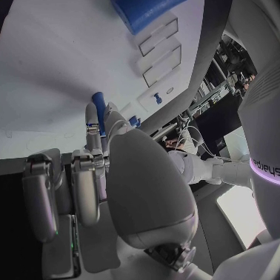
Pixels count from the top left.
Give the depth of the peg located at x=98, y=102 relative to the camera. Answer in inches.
It's 4.6 inches away.

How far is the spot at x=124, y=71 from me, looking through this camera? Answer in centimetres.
Depth: 12.8 centimetres.

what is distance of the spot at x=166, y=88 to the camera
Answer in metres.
0.237 metres.

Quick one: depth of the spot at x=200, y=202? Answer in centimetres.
214.8 centimetres or so.

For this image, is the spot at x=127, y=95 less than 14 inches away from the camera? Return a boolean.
true

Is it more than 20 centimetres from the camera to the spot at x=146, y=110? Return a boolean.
true

